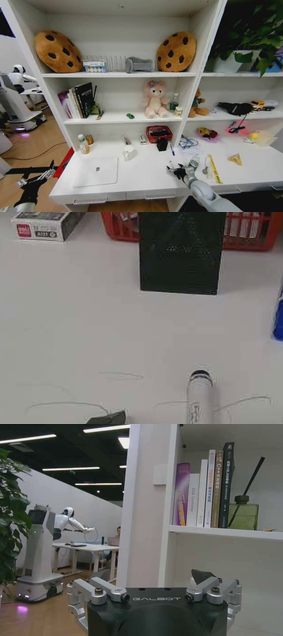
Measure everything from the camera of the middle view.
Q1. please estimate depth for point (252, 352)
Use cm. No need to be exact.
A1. 25 centimeters

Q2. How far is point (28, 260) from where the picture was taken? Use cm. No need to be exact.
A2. 37 centimeters

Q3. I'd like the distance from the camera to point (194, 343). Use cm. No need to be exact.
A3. 26 centimeters

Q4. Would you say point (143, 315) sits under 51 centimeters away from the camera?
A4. yes

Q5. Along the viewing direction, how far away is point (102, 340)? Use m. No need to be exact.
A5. 0.27 meters

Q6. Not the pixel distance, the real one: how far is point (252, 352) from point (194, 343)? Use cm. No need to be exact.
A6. 4 centimeters

